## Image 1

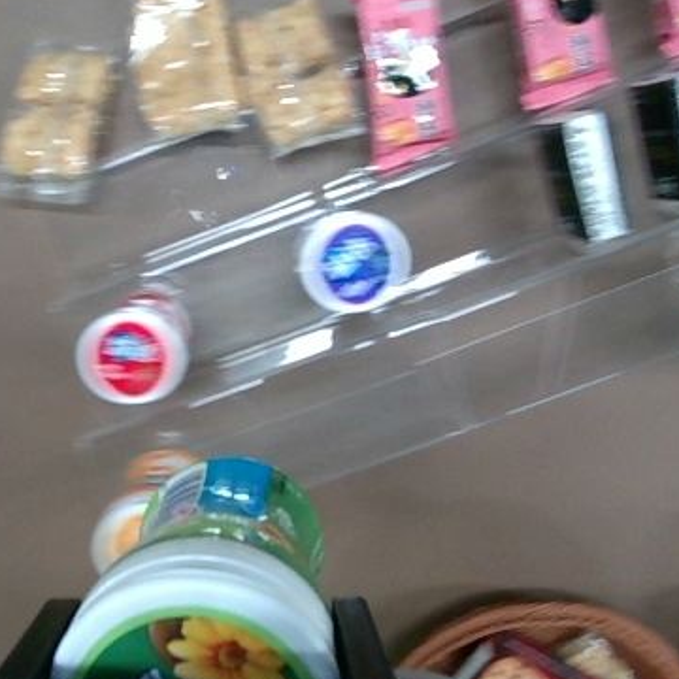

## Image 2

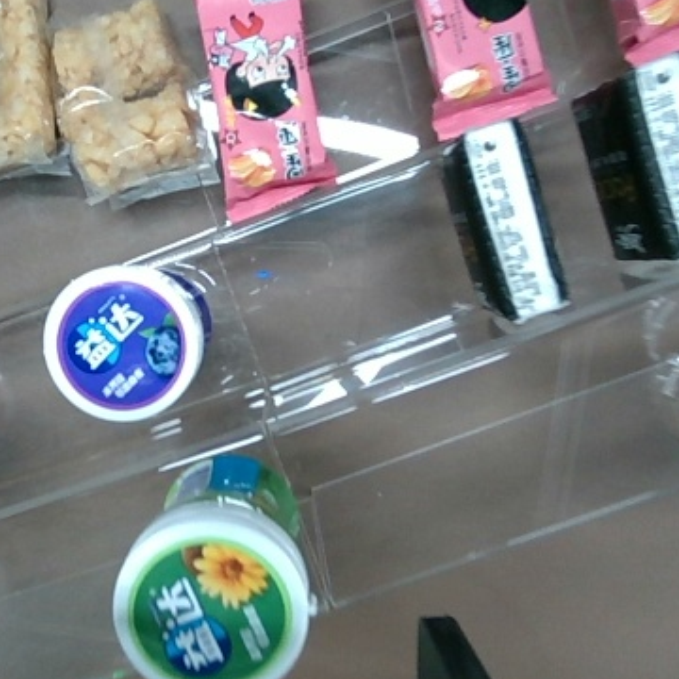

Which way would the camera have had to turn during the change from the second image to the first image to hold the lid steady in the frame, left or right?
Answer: right
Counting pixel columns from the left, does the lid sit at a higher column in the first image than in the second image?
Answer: yes
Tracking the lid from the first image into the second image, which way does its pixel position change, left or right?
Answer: left
